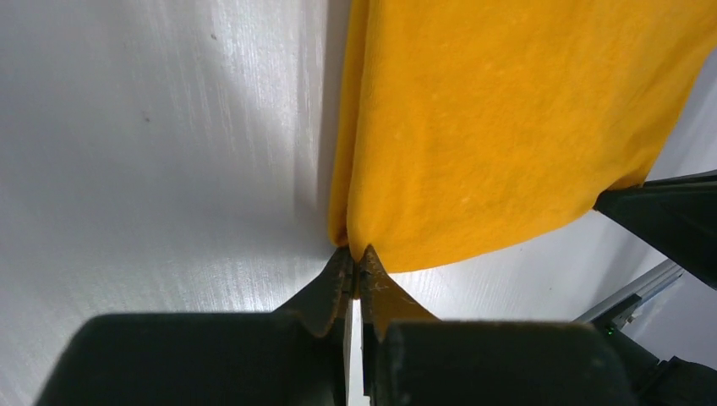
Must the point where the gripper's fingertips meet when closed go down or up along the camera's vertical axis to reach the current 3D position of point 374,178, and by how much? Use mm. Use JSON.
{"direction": "up", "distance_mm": 29}

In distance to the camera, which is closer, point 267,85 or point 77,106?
point 77,106

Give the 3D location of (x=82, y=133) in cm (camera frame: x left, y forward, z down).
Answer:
(6.6, 8.5, -1.7)

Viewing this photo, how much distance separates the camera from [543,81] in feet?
0.495

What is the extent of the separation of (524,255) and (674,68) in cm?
13.7

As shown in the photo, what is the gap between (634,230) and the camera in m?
0.230

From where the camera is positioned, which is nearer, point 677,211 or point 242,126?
point 242,126

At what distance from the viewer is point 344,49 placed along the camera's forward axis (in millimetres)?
108

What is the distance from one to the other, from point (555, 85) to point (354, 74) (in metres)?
0.098

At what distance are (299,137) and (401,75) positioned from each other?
3.7 centimetres

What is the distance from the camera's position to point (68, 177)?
8.8 cm

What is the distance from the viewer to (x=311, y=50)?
0.103m

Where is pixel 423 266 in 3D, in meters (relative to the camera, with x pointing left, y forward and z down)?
(-0.030, 0.176, 0.029)

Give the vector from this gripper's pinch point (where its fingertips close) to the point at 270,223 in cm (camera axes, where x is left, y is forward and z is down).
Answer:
(2.9, -2.4, -1.3)

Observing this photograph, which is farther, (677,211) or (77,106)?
(677,211)

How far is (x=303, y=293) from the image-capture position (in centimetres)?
9.3

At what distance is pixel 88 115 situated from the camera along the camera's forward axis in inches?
3.29

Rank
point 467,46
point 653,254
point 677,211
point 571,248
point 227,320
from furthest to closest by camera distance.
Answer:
point 653,254
point 571,248
point 677,211
point 467,46
point 227,320

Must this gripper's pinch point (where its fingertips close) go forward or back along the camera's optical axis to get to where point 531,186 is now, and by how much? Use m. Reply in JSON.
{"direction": "forward", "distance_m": 0.038}

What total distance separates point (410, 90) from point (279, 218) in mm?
62

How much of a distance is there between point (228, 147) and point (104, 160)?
0.100 feet

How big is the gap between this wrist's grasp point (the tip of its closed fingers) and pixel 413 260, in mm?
33

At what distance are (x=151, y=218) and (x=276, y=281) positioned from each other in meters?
0.052

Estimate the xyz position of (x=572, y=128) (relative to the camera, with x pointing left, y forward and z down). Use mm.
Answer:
(-105, 178, -39)

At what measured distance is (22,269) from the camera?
0.092 m

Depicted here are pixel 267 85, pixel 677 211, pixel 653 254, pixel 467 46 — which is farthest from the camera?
pixel 653 254

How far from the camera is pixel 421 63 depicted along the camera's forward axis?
11.7 cm
